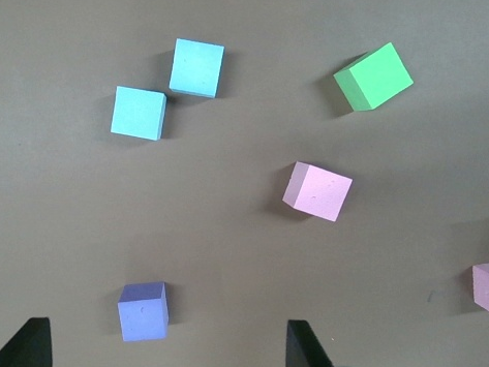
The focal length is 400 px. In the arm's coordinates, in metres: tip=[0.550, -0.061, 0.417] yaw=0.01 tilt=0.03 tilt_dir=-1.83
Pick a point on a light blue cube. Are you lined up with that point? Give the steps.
Light blue cube: at (143, 301)
Where the gripper would land: (189, 199)
Offset right in the picture ≈ -0.064 m
Offset up in the picture ≈ -0.132 m
Picture right, in the arm's axes = (cos(yaw), sin(yaw)) = (cos(0.01), sin(0.01)) = (1.000, 0.010)
Picture up, in the arm's axes = (-sin(yaw), cos(yaw)) = (-0.010, 1.000)
Move = offset right · picture right + offset up · picture up = -0.064 · (1.000, 0.010) + (-0.132) · (-0.010, 1.000) = (-0.063, -0.133) m
Target = tip + move = (0.550, -0.061) + (-0.063, -0.133) = (0.487, -0.194) m
Distance to move = √((-0.063)² + (-0.133)²) = 0.147 m
Lined up (within 0.02 m)? 0.147 ≥ 0.02, so no
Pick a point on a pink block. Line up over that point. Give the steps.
Pink block: at (317, 191)
Where the gripper would land: (189, 199)
Offset right in the picture ≈ 0.168 m
Offset up in the picture ≈ 0.015 m
Picture right, in the arm's axes = (cos(yaw), sin(yaw)) = (cos(0.01), sin(0.01)) = (1.000, 0.010)
Picture up, in the arm's axes = (-sin(yaw), cos(yaw)) = (-0.010, 1.000)
Move = offset right · picture right + offset up · picture up = 0.168 · (1.000, 0.010) + 0.015 · (-0.010, 1.000) = (0.168, 0.017) m
Target = tip + move = (0.550, -0.061) + (0.168, 0.017) = (0.718, -0.044) m
Distance to move = √(0.168² + 0.017²) = 0.169 m
Lined up already (within 0.02 m)? 0.169 ≥ 0.02, so no
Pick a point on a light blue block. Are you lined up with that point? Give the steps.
Light blue block: at (197, 60)
Where the gripper would land: (189, 199)
Offset right in the picture ≈ 0.017 m
Offset up in the picture ≈ 0.183 m
Picture right, in the arm's axes = (cos(yaw), sin(yaw)) = (cos(0.01), sin(0.01)) = (1.000, 0.010)
Picture up, in the arm's axes = (-sin(yaw), cos(yaw)) = (-0.010, 1.000)
Move = offset right · picture right + offset up · picture up = 0.017 · (1.000, 0.010) + 0.183 · (-0.010, 1.000) = (0.015, 0.183) m
Target = tip + move = (0.550, -0.061) + (0.015, 0.183) = (0.565, 0.122) m
Distance to move = √(0.015² + 0.183²) = 0.184 m
Lined up (within 0.02 m)? 0.184 ≥ 0.02, so no
